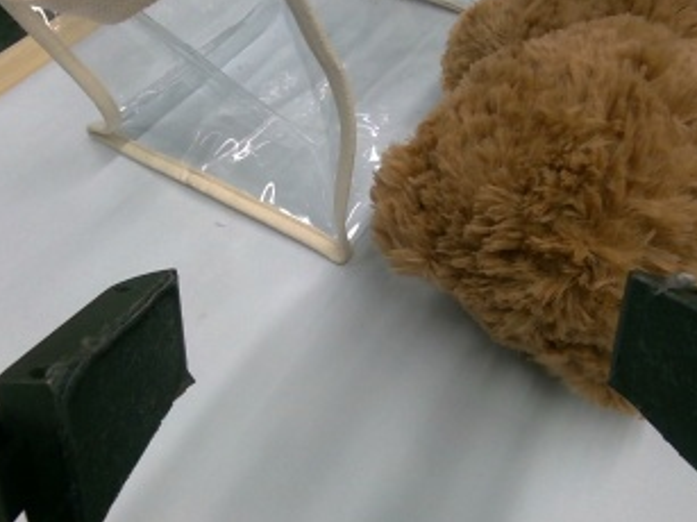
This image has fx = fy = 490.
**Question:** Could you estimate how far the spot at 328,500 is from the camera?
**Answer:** 0.198 metres

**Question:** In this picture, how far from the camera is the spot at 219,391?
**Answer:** 0.226 metres

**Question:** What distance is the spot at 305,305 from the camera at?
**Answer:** 0.247 metres

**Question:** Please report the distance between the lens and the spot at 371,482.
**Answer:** 0.201 metres

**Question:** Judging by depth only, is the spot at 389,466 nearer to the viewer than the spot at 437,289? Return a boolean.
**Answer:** true

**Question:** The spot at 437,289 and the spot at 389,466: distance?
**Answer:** 0.087 metres

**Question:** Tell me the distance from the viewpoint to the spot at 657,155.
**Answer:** 0.137 metres

